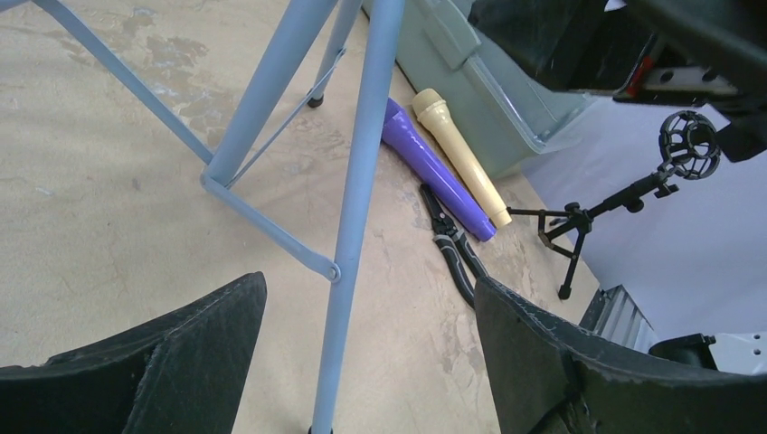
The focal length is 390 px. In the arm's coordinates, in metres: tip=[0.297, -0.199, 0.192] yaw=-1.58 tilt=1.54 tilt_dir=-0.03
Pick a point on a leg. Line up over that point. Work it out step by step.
Leg: at (392, 18)
Spot straight below the gripper: (229, 396)
Error right in the image ≈ -0.025 m (measured parallel to the ground, though from here the point appears right of the landing spot)
Error up in the image ≈ 0.094 m
Image right, in the arm's axes = (cos(yaw), sin(yaw)) = (cos(-1.58), sin(-1.58)) = (-0.009, -1.000)
Image up, in the arm's axes = (-sin(yaw), cos(yaw)) = (1.000, -0.009)
Move = error right * image right + error up * image up = -0.025 * (-0.009, -1.000) + 0.094 * (1.000, -0.009) = (0.094, 0.024) m
Target = tip + move = (0.297, -0.199) + (0.094, 0.024) = (0.391, -0.175) m
Distance to move = sqrt(0.094^2 + 0.024^2) = 0.097 m
Lined up already (within 0.02 m)? 0.097 >= 0.02, so no
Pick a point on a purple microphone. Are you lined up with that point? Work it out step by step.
Purple microphone: at (401, 136)
Spot straight below the gripper: (229, 396)
Error right in the image ≈ 0.121 m
Error up in the image ≈ 0.322 m
Image right, in the arm's axes = (cos(yaw), sin(yaw)) = (cos(-1.58), sin(-1.58)) = (-0.009, -1.000)
Image up, in the arm's axes = (-sin(yaw), cos(yaw)) = (1.000, -0.009)
Move = error right * image right + error up * image up = 0.121 * (-0.009, -1.000) + 0.322 * (1.000, -0.009) = (0.321, -0.124) m
Target = tip + move = (0.297, -0.199) + (0.321, -0.124) = (0.618, -0.323) m
Distance to move = sqrt(0.321^2 + (-0.124)^2) = 0.344 m
Lined up (within 0.02 m)? 0.344 >= 0.02, so no
